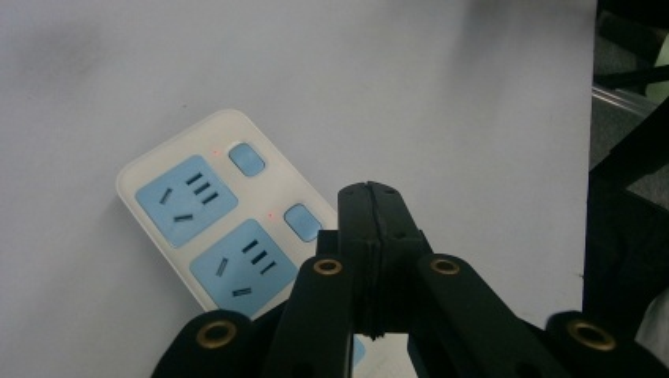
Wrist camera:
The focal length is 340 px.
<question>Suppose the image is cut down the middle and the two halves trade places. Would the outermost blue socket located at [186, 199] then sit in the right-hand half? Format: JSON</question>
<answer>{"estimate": "yes"}</answer>
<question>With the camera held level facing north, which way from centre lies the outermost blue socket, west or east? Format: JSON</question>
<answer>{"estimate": "west"}</answer>
